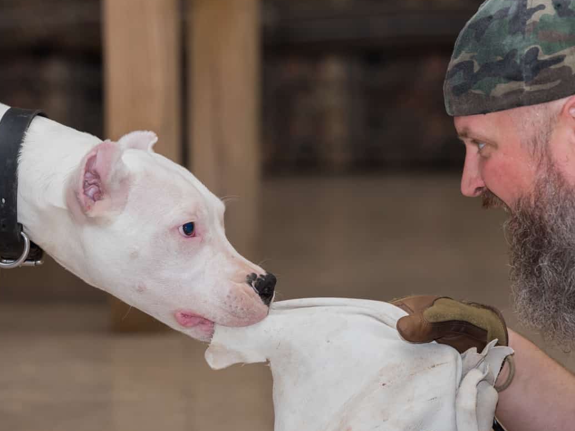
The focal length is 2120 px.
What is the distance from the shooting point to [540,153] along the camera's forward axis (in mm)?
2814

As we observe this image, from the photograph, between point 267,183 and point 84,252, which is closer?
point 84,252

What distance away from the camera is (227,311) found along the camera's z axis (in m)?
3.10

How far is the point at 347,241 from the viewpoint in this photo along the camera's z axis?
31.0 feet

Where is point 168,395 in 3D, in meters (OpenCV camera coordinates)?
(-0.27, 0.41, 4.81)

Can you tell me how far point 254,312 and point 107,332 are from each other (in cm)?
316

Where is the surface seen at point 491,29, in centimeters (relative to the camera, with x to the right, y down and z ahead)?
(27, -25, 281)

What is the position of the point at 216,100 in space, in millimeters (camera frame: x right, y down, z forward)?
(-236, -380, 7017)

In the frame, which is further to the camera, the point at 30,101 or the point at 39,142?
the point at 30,101

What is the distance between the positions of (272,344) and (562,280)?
428 millimetres

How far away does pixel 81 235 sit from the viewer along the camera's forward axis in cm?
316

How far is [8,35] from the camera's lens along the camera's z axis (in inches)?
617

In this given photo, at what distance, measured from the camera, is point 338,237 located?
969cm

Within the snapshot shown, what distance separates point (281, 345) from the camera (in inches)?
118

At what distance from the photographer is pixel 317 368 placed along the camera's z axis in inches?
114

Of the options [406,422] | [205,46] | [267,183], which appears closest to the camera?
[406,422]

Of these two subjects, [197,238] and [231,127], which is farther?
[231,127]

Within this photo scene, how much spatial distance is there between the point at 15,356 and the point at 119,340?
0.45 m

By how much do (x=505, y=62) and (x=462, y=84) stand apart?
0.11 meters

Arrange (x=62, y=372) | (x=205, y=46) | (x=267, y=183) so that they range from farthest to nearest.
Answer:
(x=267, y=183) → (x=205, y=46) → (x=62, y=372)

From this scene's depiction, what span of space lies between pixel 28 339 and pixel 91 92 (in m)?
10.3

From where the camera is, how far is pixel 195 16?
6.96m

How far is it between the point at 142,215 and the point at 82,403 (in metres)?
1.61
